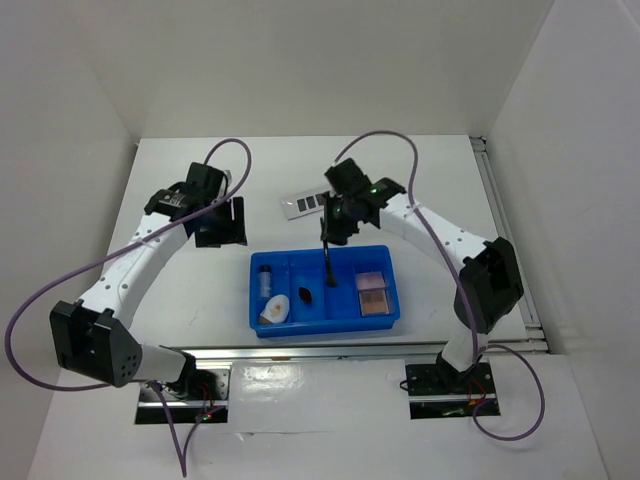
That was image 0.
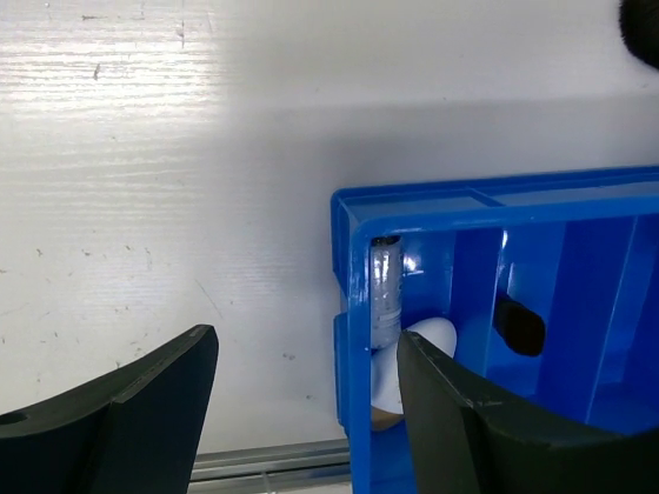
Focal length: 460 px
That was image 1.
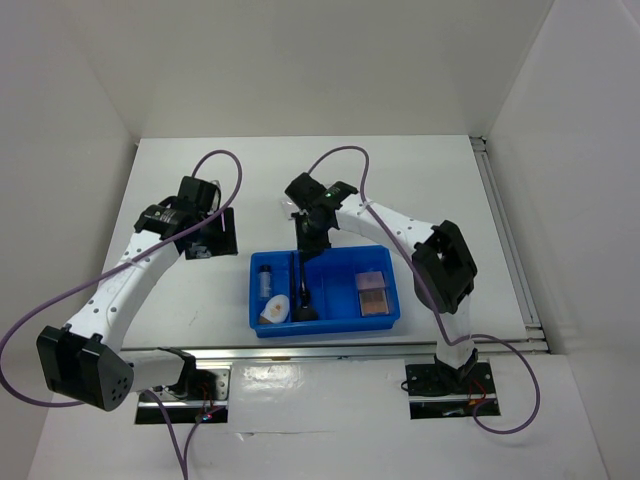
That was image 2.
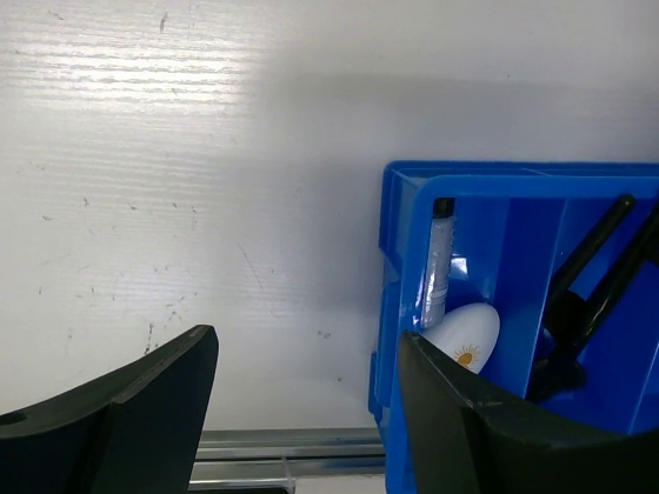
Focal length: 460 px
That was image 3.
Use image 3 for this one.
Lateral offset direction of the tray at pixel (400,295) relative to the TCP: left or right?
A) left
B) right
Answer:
B) right
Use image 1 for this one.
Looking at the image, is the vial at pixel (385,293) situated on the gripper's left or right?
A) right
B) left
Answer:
A) right
